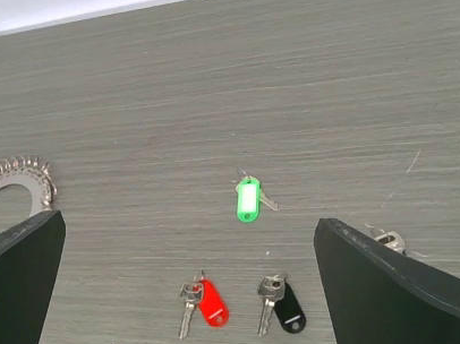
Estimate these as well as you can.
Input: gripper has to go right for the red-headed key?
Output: yes
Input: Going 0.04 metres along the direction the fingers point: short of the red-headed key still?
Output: yes
